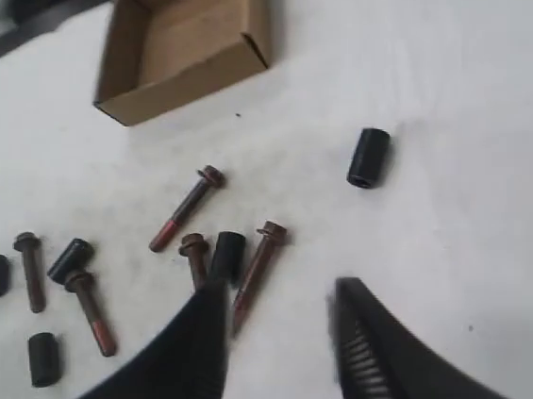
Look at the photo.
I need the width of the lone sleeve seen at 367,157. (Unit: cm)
2.1 centimetres
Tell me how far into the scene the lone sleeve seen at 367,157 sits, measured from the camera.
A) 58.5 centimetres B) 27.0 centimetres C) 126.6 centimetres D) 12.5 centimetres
B)
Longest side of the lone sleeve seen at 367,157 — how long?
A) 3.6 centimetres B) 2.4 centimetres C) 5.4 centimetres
A)
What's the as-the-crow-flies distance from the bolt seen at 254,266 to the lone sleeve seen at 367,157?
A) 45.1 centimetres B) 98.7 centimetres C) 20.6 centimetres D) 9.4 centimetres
D)
